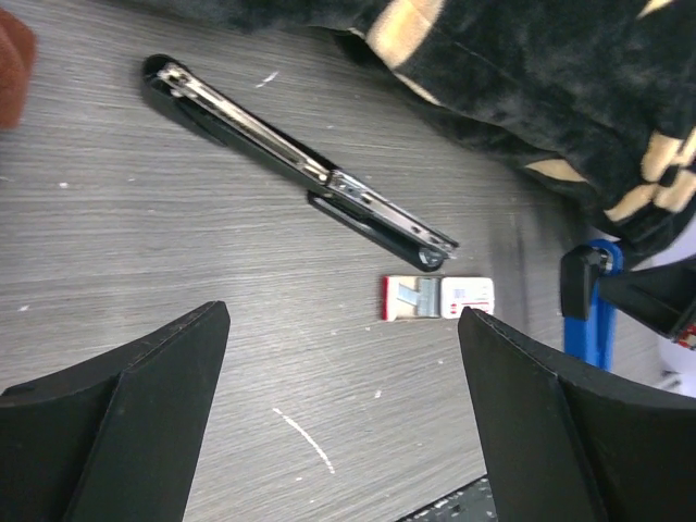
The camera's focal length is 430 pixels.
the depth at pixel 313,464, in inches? 13.0
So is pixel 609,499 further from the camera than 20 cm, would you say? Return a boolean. False
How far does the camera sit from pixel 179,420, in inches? 4.2
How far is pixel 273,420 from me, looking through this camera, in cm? 31.4
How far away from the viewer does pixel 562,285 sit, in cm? 39.4
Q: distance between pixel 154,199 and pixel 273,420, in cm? 17.6
